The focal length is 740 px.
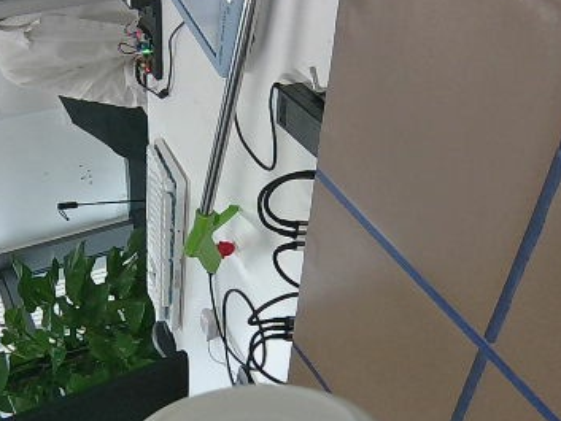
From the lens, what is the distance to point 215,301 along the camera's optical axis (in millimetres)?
1292

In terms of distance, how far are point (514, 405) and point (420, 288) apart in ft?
0.376

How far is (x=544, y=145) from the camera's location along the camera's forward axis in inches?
17.97

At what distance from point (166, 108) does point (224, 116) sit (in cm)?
40.8

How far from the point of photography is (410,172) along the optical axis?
0.576m

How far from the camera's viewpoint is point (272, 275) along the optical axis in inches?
41.21

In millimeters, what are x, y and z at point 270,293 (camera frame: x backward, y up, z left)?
(-1067, -119, 14)

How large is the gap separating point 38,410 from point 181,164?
1.643 feet

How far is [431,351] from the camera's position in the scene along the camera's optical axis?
0.611m

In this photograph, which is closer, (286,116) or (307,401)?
(307,401)

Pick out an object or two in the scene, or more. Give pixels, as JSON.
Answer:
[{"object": "potted plant", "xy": [67, 353]}]

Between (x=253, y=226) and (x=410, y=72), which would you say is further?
(x=253, y=226)

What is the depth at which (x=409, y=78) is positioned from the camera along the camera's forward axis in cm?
55.1

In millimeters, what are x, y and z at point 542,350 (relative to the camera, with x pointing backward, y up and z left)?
(-498, -92, -170)

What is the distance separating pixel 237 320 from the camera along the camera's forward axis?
3.993 feet

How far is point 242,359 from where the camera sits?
1.243 m

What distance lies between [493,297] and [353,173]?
0.566 feet
